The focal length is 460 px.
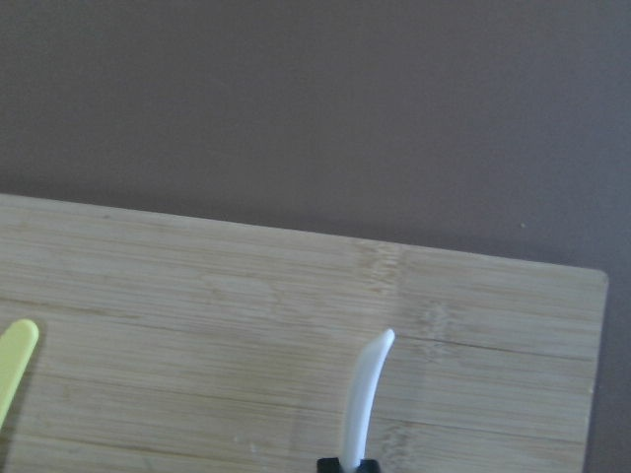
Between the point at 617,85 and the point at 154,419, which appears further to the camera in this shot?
the point at 617,85

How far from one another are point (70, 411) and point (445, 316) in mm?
141

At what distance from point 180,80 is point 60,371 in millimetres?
121

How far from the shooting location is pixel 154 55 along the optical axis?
0.612ft

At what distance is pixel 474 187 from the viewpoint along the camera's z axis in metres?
0.19

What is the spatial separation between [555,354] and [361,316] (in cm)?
7.4

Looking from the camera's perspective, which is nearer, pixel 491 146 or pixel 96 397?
pixel 96 397

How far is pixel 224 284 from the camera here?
0.554ft

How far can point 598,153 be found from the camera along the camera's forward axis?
0.19 m

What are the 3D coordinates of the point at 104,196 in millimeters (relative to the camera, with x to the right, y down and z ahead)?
(-85, -17, 184)

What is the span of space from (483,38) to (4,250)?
0.20 metres

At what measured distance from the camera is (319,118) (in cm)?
18.7

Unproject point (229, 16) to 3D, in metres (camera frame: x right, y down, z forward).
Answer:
(-0.035, -0.091, 0.187)

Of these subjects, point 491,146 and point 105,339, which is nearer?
point 105,339

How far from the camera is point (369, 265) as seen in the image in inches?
6.71

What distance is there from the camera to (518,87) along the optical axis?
0.617ft

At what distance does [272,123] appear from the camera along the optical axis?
0.19m

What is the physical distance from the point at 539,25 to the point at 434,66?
4.7cm

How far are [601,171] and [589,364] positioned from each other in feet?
0.26

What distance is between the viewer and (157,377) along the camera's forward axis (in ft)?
0.55

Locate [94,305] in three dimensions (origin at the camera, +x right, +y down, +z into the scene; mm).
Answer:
(-81, 24, 167)
